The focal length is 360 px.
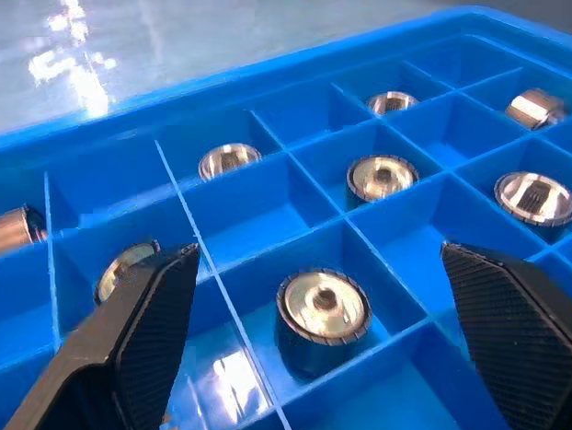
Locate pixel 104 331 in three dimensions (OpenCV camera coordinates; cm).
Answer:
(-3.1, 2.0, 6.2)

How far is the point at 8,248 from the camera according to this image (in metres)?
0.149

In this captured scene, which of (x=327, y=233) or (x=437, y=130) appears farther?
(x=437, y=130)

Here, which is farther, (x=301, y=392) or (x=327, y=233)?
(x=327, y=233)

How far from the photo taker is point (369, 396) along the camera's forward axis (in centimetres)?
12.7

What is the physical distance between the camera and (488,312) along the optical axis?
0.270 feet

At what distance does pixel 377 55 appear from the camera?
0.733 feet

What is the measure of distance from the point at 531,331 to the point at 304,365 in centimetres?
7.9

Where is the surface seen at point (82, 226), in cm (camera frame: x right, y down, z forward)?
(-8.2, 0.5, 14.4)

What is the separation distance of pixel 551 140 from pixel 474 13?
103mm

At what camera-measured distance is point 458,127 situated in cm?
20.9

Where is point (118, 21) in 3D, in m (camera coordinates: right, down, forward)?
(-0.206, -0.238, 0.437)

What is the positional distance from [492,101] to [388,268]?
153mm

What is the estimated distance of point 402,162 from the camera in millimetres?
179

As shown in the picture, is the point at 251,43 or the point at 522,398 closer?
the point at 522,398

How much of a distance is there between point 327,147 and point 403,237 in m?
0.057

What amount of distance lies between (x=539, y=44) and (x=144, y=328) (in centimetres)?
25.2

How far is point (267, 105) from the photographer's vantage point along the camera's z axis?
0.678 ft

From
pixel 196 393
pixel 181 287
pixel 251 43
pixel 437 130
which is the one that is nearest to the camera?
pixel 181 287

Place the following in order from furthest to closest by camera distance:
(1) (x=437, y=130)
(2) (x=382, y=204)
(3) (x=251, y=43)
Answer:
(3) (x=251, y=43)
(1) (x=437, y=130)
(2) (x=382, y=204)

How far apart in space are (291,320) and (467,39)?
22.3 centimetres

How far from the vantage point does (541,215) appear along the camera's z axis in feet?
0.514

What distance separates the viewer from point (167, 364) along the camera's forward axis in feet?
0.251
